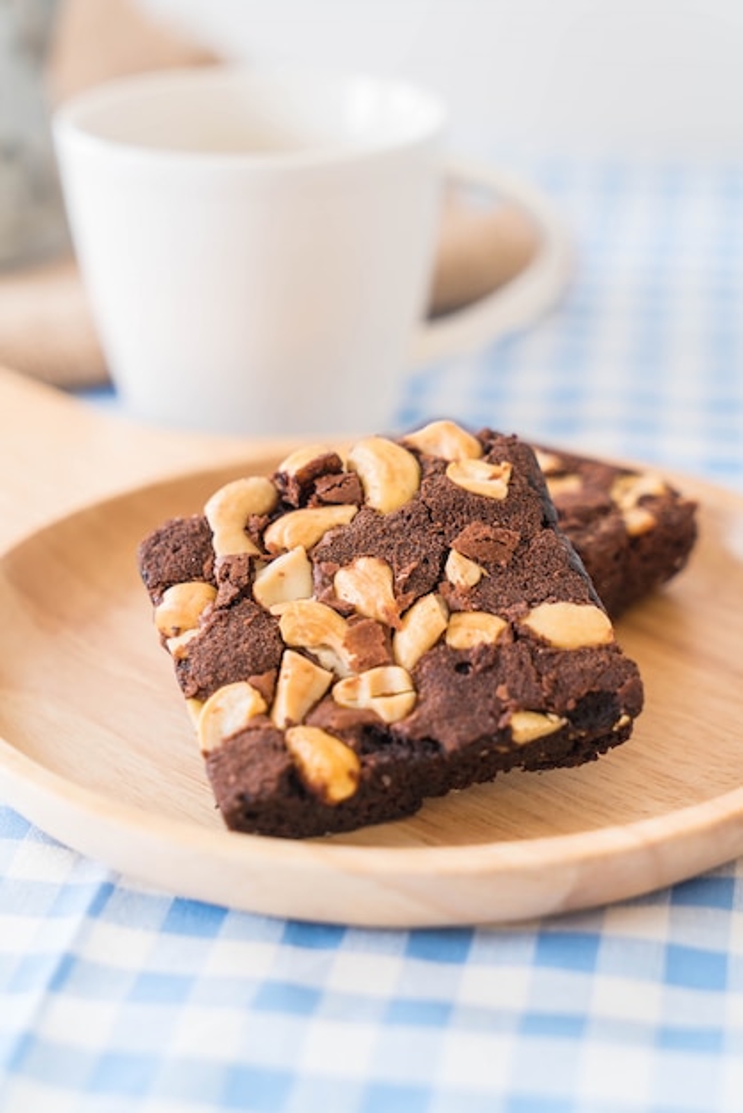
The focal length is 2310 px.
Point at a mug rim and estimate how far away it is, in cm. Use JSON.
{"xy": [269, 77], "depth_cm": 51.1}
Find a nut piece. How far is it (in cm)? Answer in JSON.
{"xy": [306, 527], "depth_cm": 37.5}
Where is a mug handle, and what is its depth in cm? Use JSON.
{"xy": [514, 290], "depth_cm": 54.4}
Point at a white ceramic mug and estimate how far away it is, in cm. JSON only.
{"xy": [253, 240], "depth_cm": 46.8}
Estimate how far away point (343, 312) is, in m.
0.48
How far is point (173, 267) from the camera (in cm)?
47.3
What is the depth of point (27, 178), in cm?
56.3
